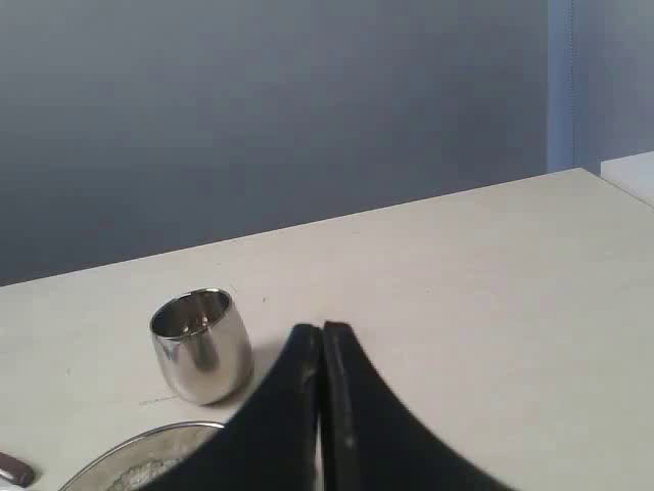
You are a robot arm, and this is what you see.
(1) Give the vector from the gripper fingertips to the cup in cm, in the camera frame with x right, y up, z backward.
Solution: (-9.4, -5.7, -26.3)
